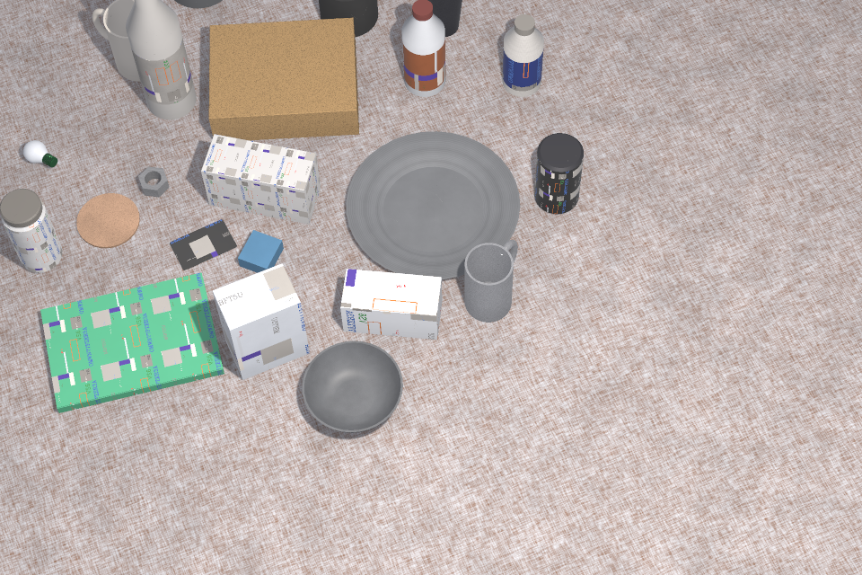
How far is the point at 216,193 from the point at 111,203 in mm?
164

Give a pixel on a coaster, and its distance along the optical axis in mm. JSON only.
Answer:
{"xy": [108, 220], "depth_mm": 2493}

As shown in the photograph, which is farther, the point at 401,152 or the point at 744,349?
the point at 401,152

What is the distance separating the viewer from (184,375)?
235.5 centimetres

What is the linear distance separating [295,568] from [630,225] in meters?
0.702

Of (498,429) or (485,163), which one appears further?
(485,163)

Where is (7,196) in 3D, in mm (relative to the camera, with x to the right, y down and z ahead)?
(-588, -127, 2355)

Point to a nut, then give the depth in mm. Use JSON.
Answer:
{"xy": [152, 175], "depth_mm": 2524}

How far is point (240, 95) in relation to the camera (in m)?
2.524

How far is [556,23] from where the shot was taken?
2659mm

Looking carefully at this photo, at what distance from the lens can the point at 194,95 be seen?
258.4 cm

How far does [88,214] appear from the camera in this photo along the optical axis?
249.9 cm

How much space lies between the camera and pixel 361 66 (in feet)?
8.612

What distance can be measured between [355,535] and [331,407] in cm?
18.8

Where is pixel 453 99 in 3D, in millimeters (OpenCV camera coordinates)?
(35, -288, 2592)

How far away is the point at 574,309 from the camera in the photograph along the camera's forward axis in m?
2.413

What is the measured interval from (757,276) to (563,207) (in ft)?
0.971

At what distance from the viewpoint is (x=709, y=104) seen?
2.580 metres
